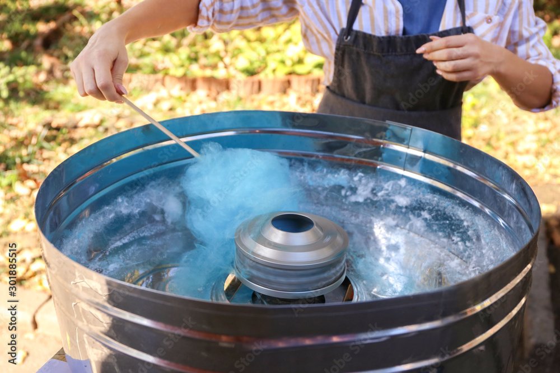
> Which of these is closer to the viewer: the wooden stick seen at (161, 127) or the surface at (208, 7)?
wooden stick seen at (161, 127)
> Please identify which of the blue cotton candy seen at (228, 207) and the surface at (314, 266) is nearest the camera.
surface at (314, 266)
> From where this photo was taken, how far away is the surface at (494, 65), in m? Round it. Number only.
1.01
> Distance of the surface at (281, 250) from the lens, in m? Round it. Number only.
0.83
